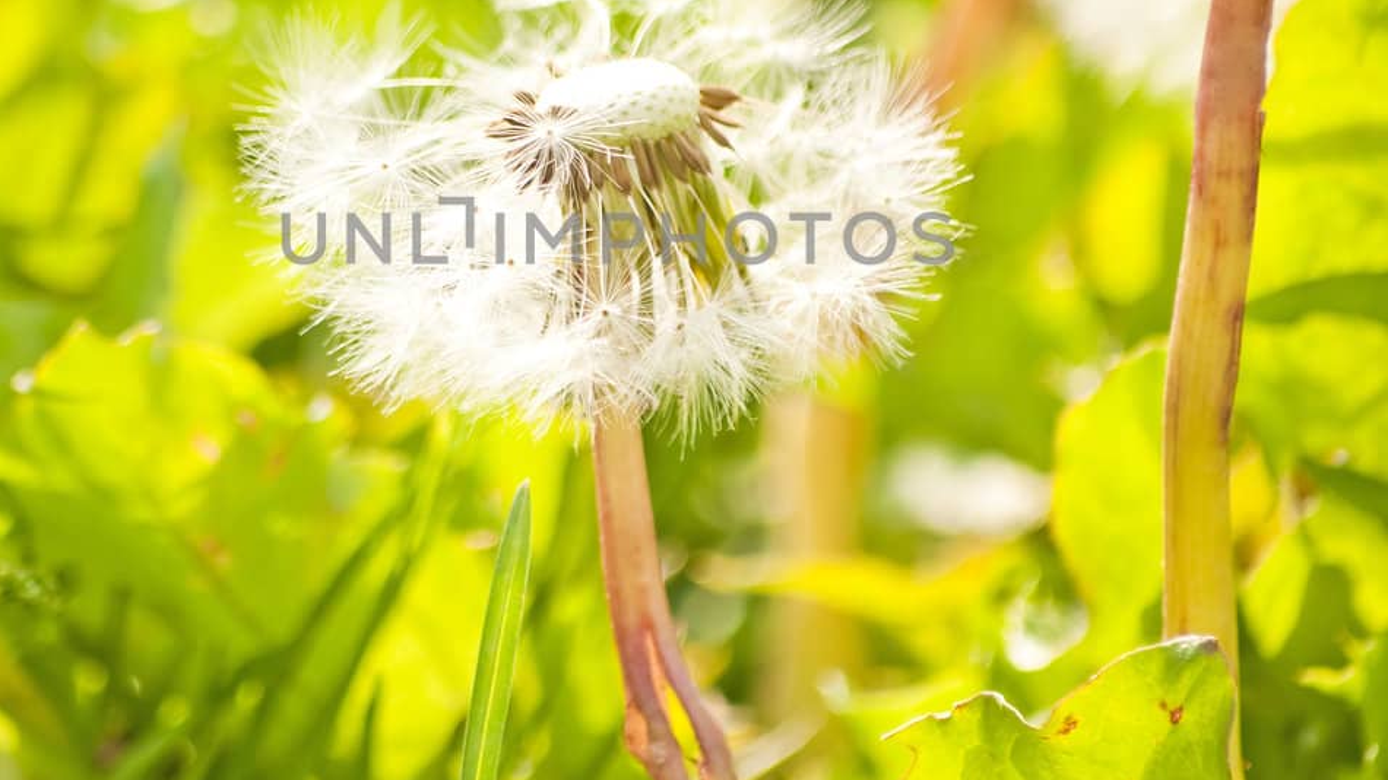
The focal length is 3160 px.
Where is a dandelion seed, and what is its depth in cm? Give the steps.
Location: (609, 187)
Opposite edges: (266, 202), (947, 173)
Apparent size = √((947 − 266)² + (202 − 173)²) = 682 px
Physical size ≈ 4.3 cm
Depth = focal length × physical size ÷ apparent size = 3160 × 4.3 ÷ 682 = 19.9 cm
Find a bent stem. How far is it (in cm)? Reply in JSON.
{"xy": [1204, 484], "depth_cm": 19.0}
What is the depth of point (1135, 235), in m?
0.275
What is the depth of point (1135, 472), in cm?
22.9
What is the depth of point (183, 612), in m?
0.239
